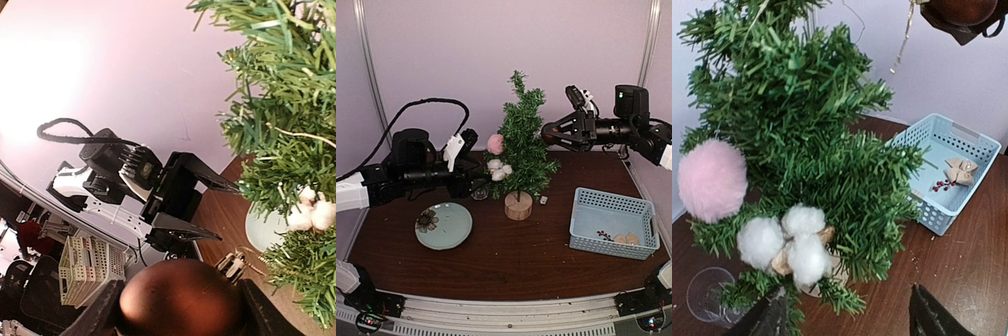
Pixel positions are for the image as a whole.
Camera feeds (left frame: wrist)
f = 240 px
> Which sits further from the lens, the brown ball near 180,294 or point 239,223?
point 239,223
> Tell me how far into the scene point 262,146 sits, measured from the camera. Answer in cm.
11.1
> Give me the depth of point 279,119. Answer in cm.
10.7
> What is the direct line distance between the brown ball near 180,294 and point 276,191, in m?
0.093
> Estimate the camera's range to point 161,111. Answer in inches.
29.5
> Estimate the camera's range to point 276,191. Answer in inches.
5.3
